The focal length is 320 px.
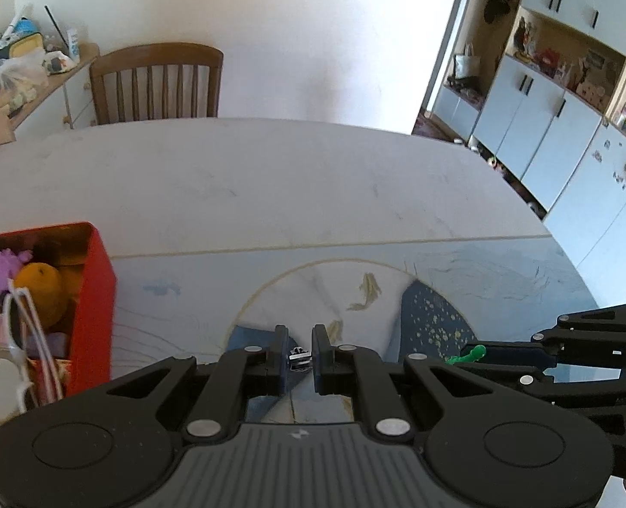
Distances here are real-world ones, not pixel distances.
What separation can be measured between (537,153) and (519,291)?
6.696 ft

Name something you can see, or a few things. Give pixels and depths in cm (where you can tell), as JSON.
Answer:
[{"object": "metal nail clipper", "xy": [299, 357]}, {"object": "red box", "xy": [91, 297], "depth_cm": 19.2}, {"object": "wooden chair", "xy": [156, 81], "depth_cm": 87.0}, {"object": "white table", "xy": [281, 185], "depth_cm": 39.4}]

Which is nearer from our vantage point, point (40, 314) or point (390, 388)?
point (390, 388)

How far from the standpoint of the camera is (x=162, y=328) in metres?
0.24

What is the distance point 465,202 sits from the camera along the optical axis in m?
0.46

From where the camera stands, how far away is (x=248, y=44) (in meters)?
0.91

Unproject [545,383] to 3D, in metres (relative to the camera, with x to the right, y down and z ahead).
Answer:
(0.108, 0.059, 0.111)

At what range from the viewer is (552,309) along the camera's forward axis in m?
0.34

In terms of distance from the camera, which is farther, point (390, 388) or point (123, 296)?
point (123, 296)

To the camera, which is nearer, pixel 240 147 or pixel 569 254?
pixel 240 147

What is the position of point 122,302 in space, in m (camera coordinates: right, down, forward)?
(-0.166, 0.042, 0.244)

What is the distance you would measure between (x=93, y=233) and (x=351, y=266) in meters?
0.24

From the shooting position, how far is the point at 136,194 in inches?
13.34

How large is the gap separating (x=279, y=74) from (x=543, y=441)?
1.21m

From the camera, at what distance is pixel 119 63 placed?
0.75m

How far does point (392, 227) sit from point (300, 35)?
924mm

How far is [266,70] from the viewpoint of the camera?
100.7 cm

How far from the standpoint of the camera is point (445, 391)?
74 millimetres
